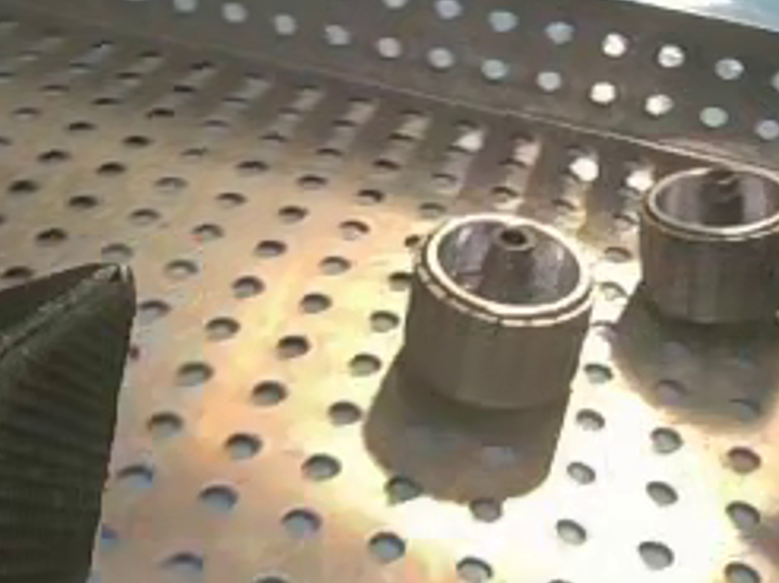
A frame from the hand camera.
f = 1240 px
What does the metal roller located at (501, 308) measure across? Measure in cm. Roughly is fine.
It measures about 3 centimetres.
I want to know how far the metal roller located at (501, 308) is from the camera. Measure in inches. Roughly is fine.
It's 9 inches away.
